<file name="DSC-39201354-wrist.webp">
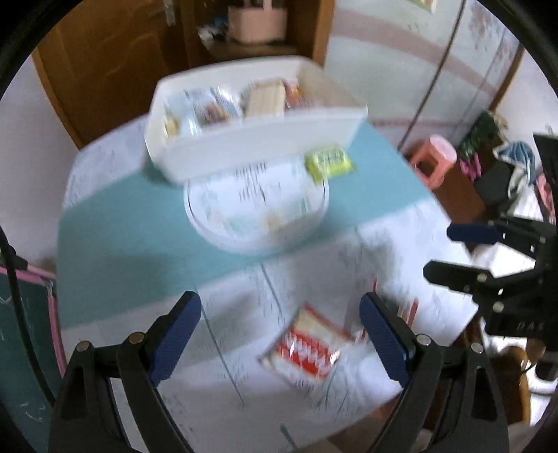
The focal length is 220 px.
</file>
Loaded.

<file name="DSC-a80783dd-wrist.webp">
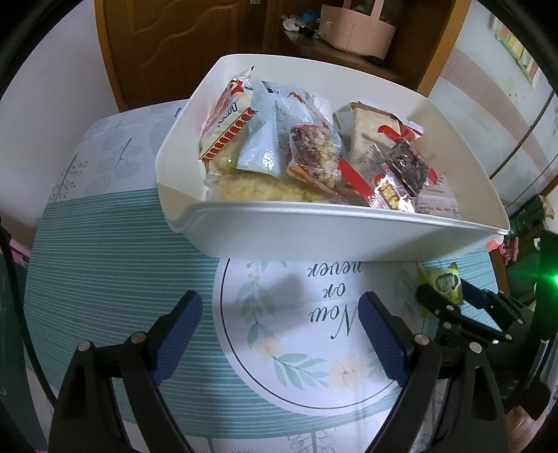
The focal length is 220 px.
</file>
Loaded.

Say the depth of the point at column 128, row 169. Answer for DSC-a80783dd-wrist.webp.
Measured from the camera, the point at column 128, row 169 is 20.5 centimeters away.

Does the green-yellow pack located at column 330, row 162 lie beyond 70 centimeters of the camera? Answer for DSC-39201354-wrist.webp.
No.

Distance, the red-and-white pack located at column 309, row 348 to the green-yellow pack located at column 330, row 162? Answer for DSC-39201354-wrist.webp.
Straight-line distance, the red-and-white pack located at column 309, row 348 to the green-yellow pack located at column 330, row 162: 25.0 centimeters.

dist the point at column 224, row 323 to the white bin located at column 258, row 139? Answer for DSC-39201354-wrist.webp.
As the crow flies, the point at column 224, row 323 to the white bin located at column 258, row 139 is 22.4 centimeters.

